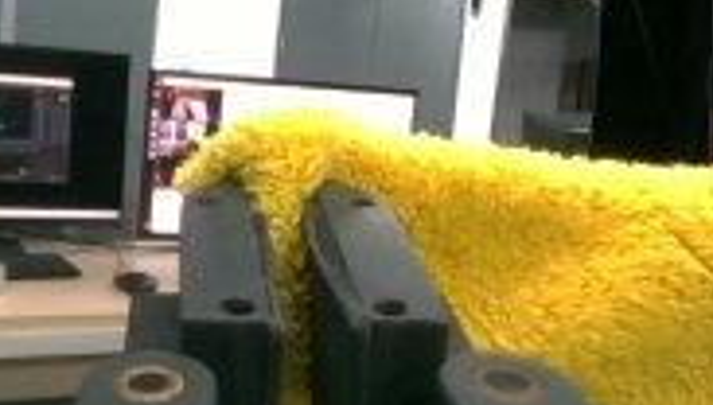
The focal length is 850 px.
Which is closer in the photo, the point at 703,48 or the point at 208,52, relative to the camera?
the point at 703,48

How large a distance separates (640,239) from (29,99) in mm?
1589

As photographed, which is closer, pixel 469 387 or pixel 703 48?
pixel 469 387

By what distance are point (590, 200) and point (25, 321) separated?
4.012 feet

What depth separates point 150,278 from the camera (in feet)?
4.713

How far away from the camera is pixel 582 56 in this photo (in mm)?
6427

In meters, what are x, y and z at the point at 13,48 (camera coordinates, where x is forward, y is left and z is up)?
(1.525, 0.653, 0.297)

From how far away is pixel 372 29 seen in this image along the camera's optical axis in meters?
5.324

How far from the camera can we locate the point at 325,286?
91 mm

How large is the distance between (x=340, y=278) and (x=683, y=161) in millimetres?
1523

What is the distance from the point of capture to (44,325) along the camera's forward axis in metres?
1.232

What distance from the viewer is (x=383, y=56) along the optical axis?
17.737ft

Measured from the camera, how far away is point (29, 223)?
5.198 ft

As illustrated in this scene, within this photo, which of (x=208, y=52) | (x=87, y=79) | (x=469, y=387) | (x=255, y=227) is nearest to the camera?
(x=469, y=387)

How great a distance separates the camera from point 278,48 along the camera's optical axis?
4917mm

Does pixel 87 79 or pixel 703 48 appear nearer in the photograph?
pixel 703 48

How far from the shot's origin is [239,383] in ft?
0.255

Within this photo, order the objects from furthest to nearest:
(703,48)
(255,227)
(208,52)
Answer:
(208,52) > (703,48) > (255,227)

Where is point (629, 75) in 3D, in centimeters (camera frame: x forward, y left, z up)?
(148.9, -43.3, 20.8)

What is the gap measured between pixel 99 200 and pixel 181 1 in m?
3.080

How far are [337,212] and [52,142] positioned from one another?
160.8 centimetres

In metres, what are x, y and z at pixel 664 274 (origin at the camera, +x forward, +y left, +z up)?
(0.128, -0.042, -0.010)

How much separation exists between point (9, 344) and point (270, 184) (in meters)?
1.193
